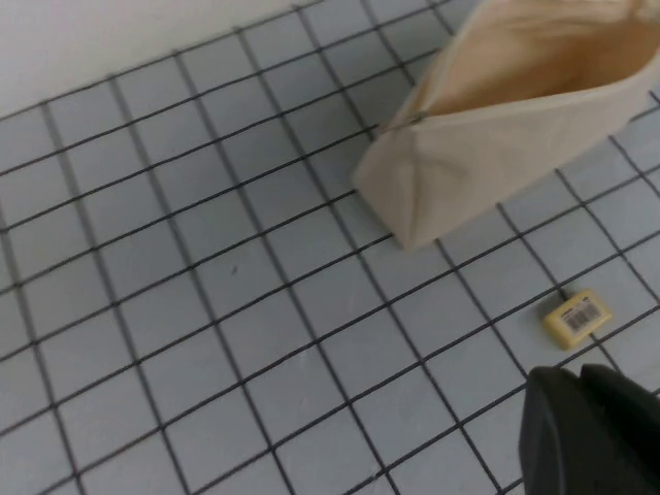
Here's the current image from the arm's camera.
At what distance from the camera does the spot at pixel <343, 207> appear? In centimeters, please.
43.6 cm
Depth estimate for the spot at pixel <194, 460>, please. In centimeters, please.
36.3 cm
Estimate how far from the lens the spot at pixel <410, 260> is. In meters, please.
0.418 m
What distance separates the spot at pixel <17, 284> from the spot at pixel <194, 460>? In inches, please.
6.6 in
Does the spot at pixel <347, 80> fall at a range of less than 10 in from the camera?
No
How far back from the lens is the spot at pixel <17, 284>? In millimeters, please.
411 mm
